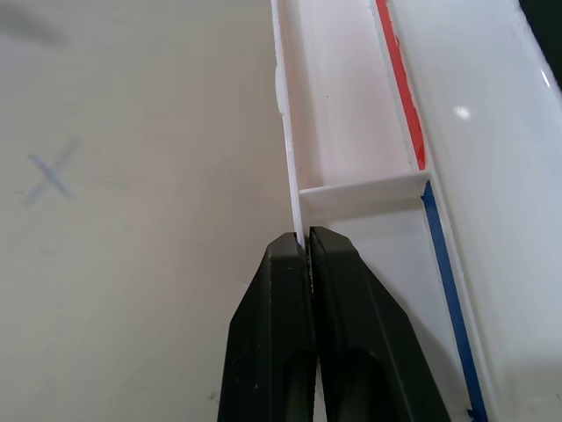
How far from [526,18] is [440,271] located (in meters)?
0.09

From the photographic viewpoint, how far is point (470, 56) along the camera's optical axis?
0.394 ft

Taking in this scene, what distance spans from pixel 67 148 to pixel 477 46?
0.16 m

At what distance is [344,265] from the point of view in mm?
73

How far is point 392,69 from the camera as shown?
4.94 inches

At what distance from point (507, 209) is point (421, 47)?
0.216 feet

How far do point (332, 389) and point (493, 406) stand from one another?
44 mm

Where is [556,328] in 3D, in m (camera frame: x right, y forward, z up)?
(0.070, 0.086, -0.030)

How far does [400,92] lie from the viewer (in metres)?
0.12

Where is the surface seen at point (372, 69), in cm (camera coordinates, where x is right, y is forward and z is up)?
(3.6, 12.8, 5.2)

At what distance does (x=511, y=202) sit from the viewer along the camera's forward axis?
100mm

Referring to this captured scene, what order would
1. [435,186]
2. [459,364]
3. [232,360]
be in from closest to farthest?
[232,360] < [459,364] < [435,186]

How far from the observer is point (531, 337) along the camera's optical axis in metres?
0.09

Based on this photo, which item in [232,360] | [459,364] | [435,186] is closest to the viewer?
[232,360]

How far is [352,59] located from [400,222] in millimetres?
67

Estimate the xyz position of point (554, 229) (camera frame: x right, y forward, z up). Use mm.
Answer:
(78, 96, -6)

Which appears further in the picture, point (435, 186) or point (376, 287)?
point (435, 186)

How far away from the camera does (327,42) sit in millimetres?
136

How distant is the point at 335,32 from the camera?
13.7cm

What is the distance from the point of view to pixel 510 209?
0.325ft

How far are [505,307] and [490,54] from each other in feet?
0.28

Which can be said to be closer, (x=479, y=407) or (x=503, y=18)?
(x=479, y=407)

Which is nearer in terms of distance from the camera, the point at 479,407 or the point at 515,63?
the point at 479,407
